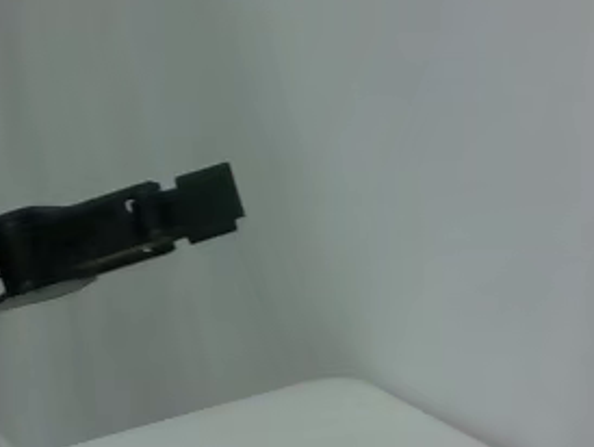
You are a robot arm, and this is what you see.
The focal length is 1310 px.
Input: What distance is the surface at (204, 391) from the camera at in mm? Number only.
Output: 1000
Input: Along the viewing direction, how far away is the surface at (9, 168) in mm? Number only.
Output: 1228
Input: What depth does the camera see the surface at (152, 322) at in mm? Number only.
Output: 1049
Input: Determine whether the surface at (566, 396) is positioned at a distance of less than 1100 millimeters from the camera. Yes or no?
Output: yes
